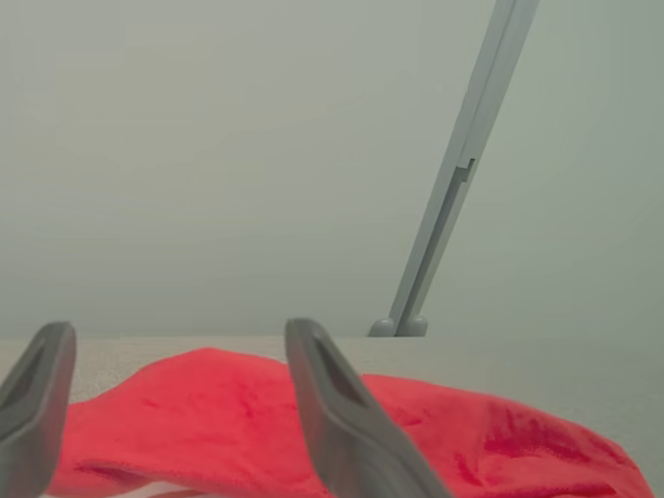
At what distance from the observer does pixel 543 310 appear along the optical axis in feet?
3.489

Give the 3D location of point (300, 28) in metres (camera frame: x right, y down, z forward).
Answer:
(-0.039, -0.260, 0.662)

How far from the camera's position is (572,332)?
1.125 meters

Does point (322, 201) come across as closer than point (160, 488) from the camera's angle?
No

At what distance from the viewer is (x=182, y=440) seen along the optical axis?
213mm

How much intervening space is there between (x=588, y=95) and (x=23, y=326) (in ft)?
2.866

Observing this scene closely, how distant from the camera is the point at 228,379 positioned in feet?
0.853

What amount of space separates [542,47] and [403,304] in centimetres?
40.8

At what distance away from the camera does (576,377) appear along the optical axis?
55.0 centimetres

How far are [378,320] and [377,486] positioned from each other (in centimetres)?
84.0

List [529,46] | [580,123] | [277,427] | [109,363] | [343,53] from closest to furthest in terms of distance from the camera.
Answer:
[277,427], [109,363], [343,53], [529,46], [580,123]

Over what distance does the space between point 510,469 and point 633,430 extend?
0.216 metres

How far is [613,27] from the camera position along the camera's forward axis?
881 mm

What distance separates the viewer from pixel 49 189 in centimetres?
58.0

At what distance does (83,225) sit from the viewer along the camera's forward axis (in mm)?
616

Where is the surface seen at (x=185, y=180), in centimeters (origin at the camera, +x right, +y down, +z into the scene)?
(-18.1, -8.8, 66.1)

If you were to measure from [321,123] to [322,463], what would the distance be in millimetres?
668

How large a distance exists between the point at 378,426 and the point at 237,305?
70.3 centimetres

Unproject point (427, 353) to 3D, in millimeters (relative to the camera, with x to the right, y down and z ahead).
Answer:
(84, 96, 517)

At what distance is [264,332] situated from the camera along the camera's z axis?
80.4cm

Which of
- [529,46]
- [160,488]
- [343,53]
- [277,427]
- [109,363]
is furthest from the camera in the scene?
[529,46]

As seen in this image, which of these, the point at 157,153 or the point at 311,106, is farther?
the point at 311,106

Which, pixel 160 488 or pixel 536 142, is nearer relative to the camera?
pixel 160 488
